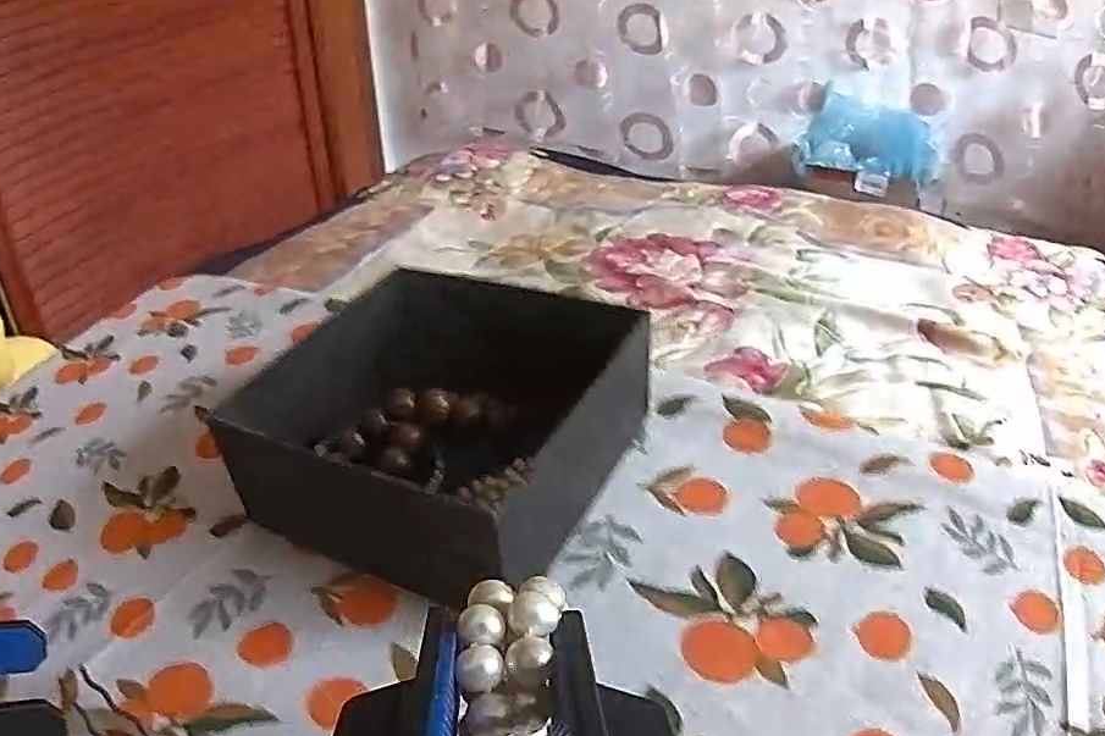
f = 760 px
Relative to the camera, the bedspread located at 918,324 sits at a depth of 941 mm.
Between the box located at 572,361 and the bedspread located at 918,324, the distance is 848 mm.
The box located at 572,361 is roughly 151 mm across.
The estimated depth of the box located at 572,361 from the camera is 318 mm.
